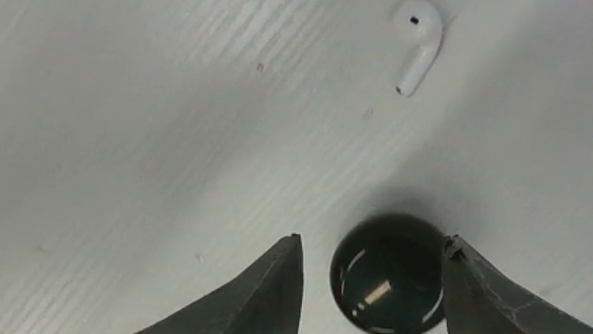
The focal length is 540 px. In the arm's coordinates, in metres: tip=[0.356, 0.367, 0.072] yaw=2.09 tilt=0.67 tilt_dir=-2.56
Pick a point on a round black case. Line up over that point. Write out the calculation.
Round black case: pixel (388, 277)
Going straight down, the gripper lands at: (379, 197)
Offset right in the image ≈ 0.004 m
Offset up in the image ≈ -0.025 m
Image right, in the arm's axes = (cos(yaw), sin(yaw)) = (cos(2.09), sin(2.09)) = (-0.496, 0.868)
Image up, in the arm's axes = (-sin(yaw), cos(yaw)) = (-0.868, -0.496)
Move = offset right · image right + offset up · image up = 0.004 · (-0.496, 0.868) + (-0.025) · (-0.868, -0.496) = (0.020, 0.016) m
Goal = tip + move = (0.356, 0.367) + (0.020, 0.016) = (0.376, 0.383) m
Length of the move = √(0.020² + 0.016²) = 0.026 m
Already lined up (within 0.02 m)? 0.026 ≥ 0.02, so no
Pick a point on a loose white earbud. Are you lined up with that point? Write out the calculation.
Loose white earbud: pixel (416, 43)
Going straight down, the gripper lands at: (379, 197)
Offset right in the image ≈ 0.013 m
Offset up in the image ≈ 0.057 m
Image right, in the arm's axes = (cos(yaw), sin(yaw)) = (cos(2.09), sin(2.09)) = (-0.496, 0.868)
Image up, in the arm's axes = (-sin(yaw), cos(yaw)) = (-0.868, -0.496)
Move = offset right · image right + offset up · image up = 0.013 · (-0.496, 0.868) + 0.057 · (-0.868, -0.496) = (-0.056, -0.017) m
Goal = tip + move = (0.356, 0.367) + (-0.056, -0.017) = (0.300, 0.350) m
Length of the move = √((-0.056)² + (-0.017)²) = 0.059 m
Lined up (within 0.02 m)? 0.059 ≥ 0.02, so no
